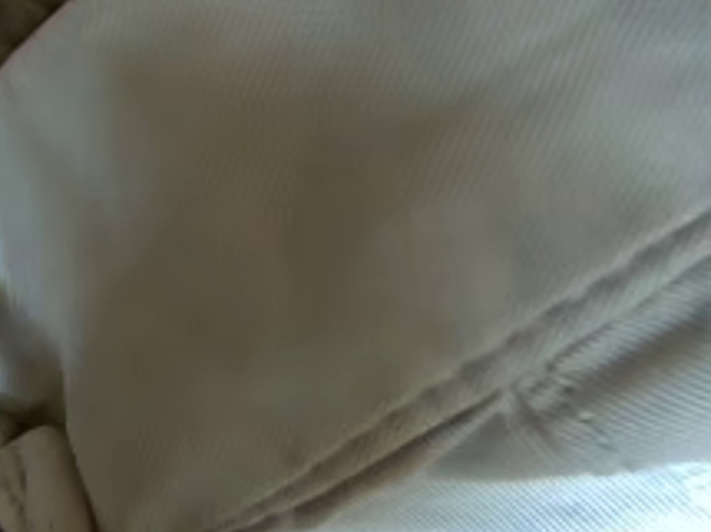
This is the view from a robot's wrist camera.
What's the z-distance of pixel column 18, row 318 from the camera? Tell me briefly.
Answer:
It's 8.7 centimetres away.
Need depth of pixel column 180, row 348 from the camera. Tell me briefly.
Answer:
Roughly 9.0 centimetres from the viewpoint.
depth from camera for pixel column 477, row 232
Tell me briefly.
Answer:
I'd estimate 9.0 centimetres.
Tell me how far into the scene pixel column 415, row 51 sits, measured from the camera. Tell me briefly.
Answer:
I'd estimate 8.1 centimetres.
depth of pixel column 567, row 256
Tell me briefly.
Answer:
I'd estimate 9.2 centimetres.
What distance is pixel column 279, row 127 from the camera at? Tell me briefly.
Answer:
Depth: 8.3 centimetres.
Give me the depth of pixel column 517, row 259. Tell me briefly.
Answer:
I'd estimate 9.2 centimetres.
